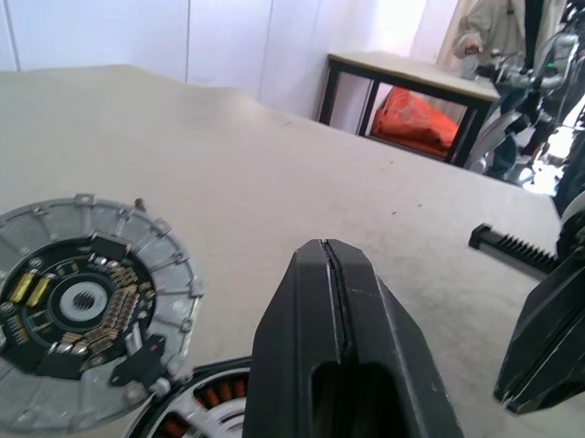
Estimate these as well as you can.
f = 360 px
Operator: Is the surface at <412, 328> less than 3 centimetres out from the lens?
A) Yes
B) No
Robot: B) No
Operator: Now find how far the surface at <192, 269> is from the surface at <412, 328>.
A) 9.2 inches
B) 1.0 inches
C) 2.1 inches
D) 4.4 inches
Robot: D) 4.4 inches
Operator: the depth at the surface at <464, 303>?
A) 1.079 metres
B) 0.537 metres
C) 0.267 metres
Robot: C) 0.267 metres
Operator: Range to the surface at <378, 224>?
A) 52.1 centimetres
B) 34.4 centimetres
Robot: B) 34.4 centimetres
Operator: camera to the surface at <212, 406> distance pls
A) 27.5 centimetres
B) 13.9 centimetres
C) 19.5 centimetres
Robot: B) 13.9 centimetres
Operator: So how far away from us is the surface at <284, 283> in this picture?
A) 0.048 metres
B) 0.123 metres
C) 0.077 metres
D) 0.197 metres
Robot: C) 0.077 metres
